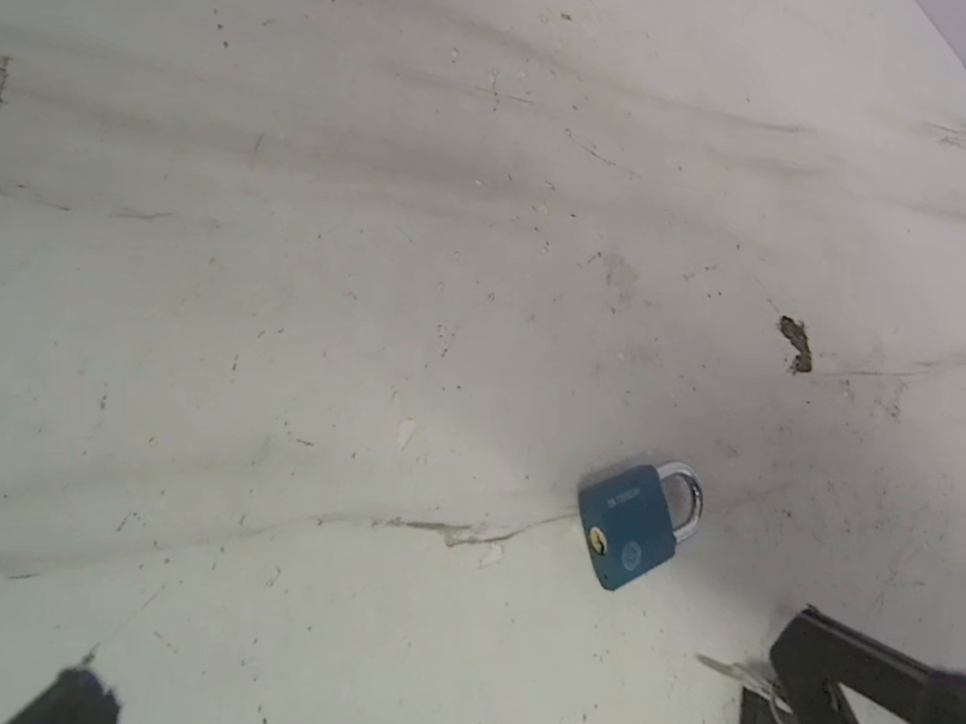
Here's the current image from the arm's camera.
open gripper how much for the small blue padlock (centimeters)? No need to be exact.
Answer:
4
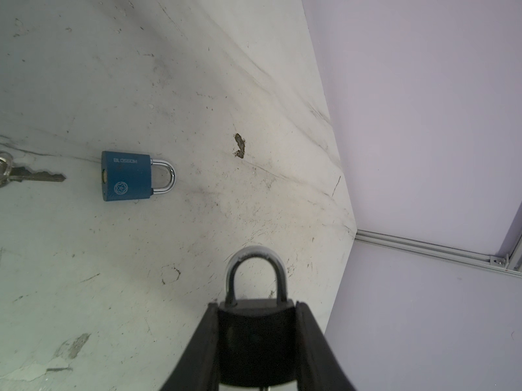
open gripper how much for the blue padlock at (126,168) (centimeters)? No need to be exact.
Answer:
4
